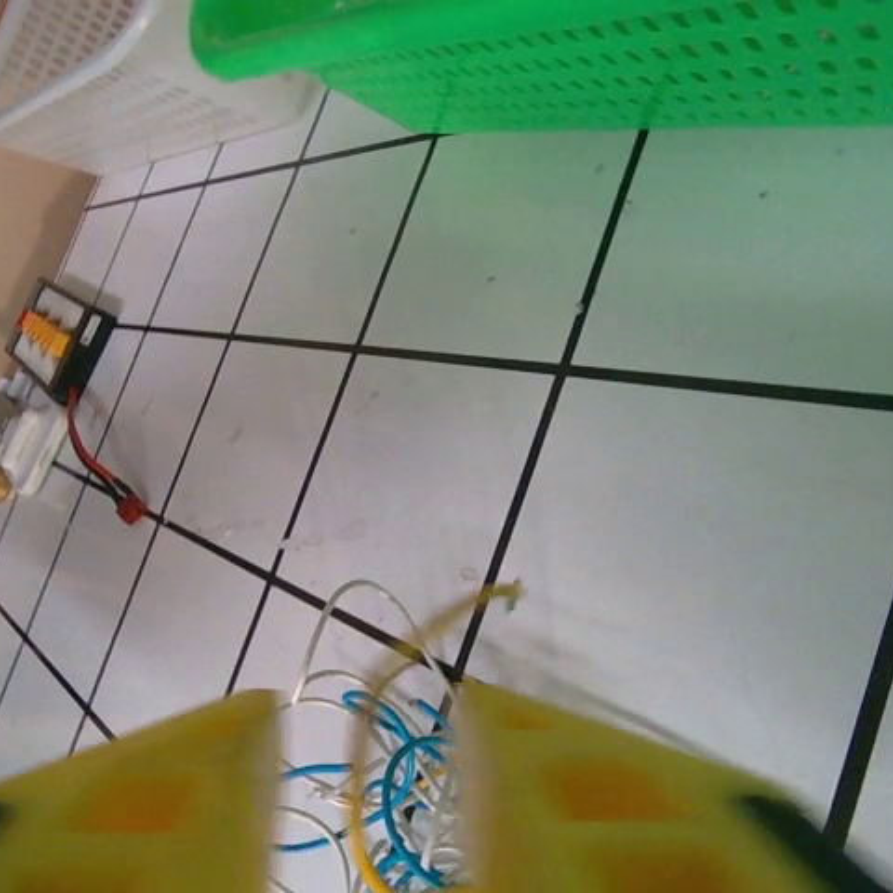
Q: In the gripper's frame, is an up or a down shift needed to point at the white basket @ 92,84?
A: Up.
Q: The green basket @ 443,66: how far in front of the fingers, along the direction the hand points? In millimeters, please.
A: 182 mm.
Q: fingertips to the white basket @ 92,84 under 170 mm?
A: Nope.
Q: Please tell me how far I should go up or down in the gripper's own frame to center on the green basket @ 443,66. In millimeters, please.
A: Up: 79 mm.
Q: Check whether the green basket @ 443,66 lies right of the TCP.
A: Yep.
